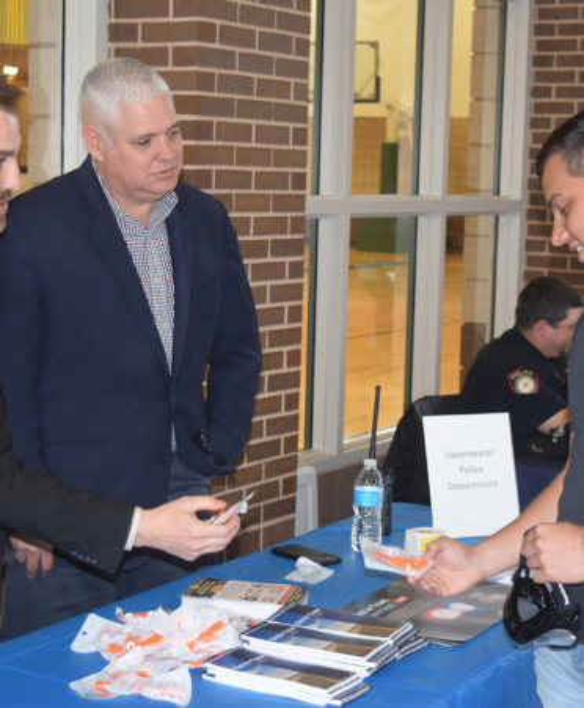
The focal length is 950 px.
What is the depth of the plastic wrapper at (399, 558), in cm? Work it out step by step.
Edges: (359, 544), (429, 565)
Real span across the line of sight ≈ 17.3 cm
Apparent span = √((429 - 359)² + (565 - 544)²) = 73 px
Distance = focal length · real span / apparent span = 950 · 17.3 / 73 = 225.1 cm
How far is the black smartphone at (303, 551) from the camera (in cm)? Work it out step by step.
Edges: (273, 547), (339, 563)
Real span across the line of sight ≈ 17.2 cm
Apparent span = √((339 - 273)² + (563 - 547)²) = 68 px
Distance = focal length · real span / apparent span = 950 · 17.2 / 68 = 240.3 cm
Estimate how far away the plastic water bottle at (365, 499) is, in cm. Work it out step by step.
Edges: (375, 459), (354, 551)
Real span across the line of sight ≈ 26.0 cm
Apparent span = √((375 - 354)² + (551 - 459)²) = 94 px
Distance = focal length · real span / apparent span = 950 · 26.0 / 94 = 262.8 cm
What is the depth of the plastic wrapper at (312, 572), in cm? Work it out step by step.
Edges: (296, 560), (330, 576)
Real span across the line of sight ≈ 9.1 cm
Apparent span = √((330 - 296)² + (576 - 560)²) = 38 px
Distance = focal length · real span / apparent span = 950 · 9.1 / 38 = 227.5 cm
